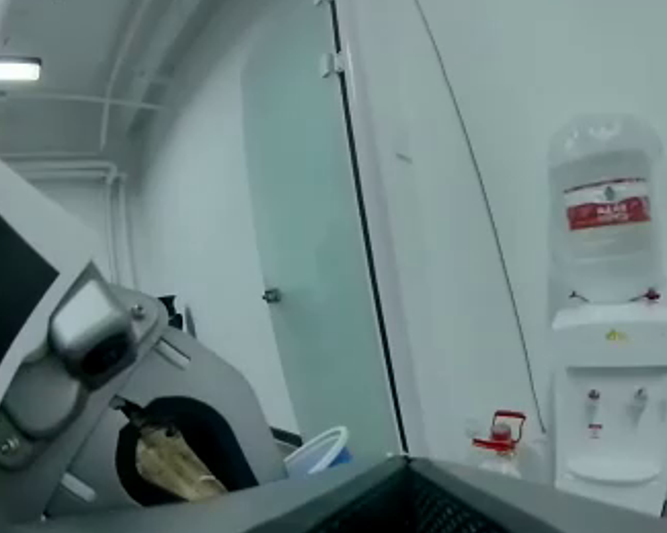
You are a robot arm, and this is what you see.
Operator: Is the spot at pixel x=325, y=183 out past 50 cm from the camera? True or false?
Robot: true
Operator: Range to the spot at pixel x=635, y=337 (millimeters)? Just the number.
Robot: 447
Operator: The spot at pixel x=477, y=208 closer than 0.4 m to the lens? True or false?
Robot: false
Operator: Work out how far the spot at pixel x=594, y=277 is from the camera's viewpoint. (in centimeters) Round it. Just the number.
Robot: 56
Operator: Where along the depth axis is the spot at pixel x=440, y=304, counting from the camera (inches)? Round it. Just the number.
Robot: 43
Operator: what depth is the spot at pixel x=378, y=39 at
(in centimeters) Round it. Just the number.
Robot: 108
